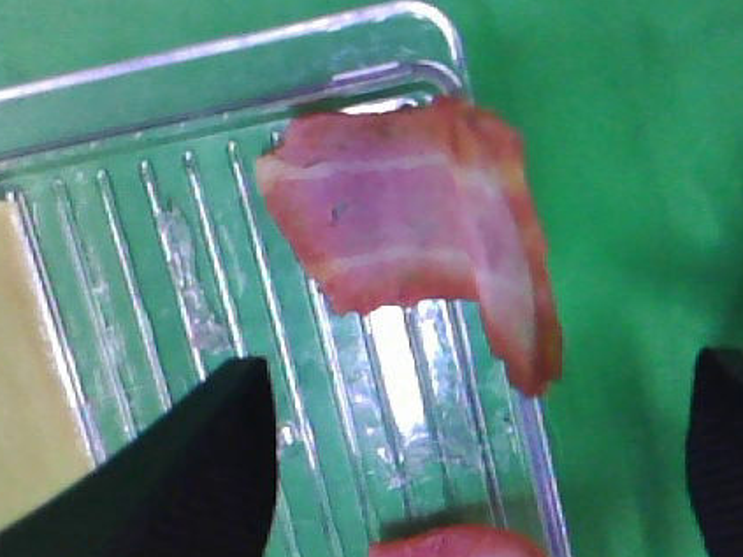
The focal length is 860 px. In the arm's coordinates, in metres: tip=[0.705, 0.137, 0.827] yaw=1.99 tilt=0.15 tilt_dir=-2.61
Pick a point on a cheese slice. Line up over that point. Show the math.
Cheese slice: at (2, 445)
Going straight down, the gripper lands at: (476, 249)
Gap right in the image ≈ -0.108 m
Gap up in the image ≈ -0.047 m
Image right, in the arm's axes = (cos(yaw), sin(yaw)) = (cos(1.99), sin(1.99)) = (-0.407, 0.913)
Image up, in the arm's axes = (-sin(yaw), cos(yaw)) = (-0.913, -0.407)
Move = gap right · image right + gap up · image up = -0.108 · (-0.407, 0.913) + (-0.047) · (-0.913, -0.407) = (0.087, -0.079) m
Target = tip + move = (0.705, 0.137) + (0.087, -0.079) = (0.792, 0.058) m
Distance to move = √(0.087² + (-0.079)²) = 0.118 m
Lined up to begin with (within 0.02 m)? 0.118 ≥ 0.02, so no
